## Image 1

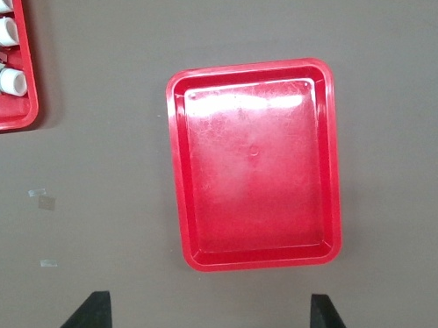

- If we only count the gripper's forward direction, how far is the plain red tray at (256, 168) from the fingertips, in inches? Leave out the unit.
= 16.4
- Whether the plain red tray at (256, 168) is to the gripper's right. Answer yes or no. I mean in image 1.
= yes
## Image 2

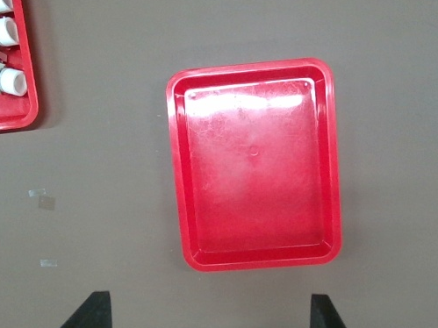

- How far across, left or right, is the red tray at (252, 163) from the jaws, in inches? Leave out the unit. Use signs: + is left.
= -1.6
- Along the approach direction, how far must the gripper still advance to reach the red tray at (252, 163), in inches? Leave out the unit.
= 16.5
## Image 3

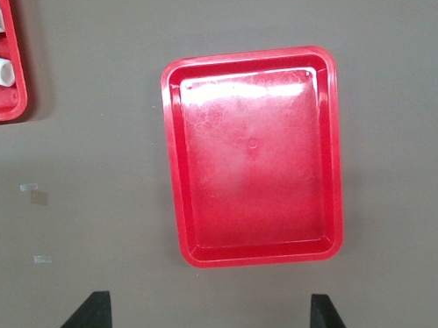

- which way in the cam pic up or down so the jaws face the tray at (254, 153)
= up
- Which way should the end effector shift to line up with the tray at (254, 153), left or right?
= right
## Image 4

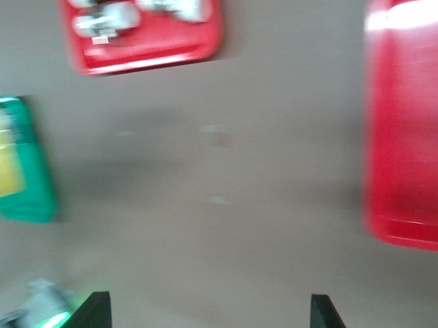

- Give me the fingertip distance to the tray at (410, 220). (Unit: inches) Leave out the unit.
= 15.5
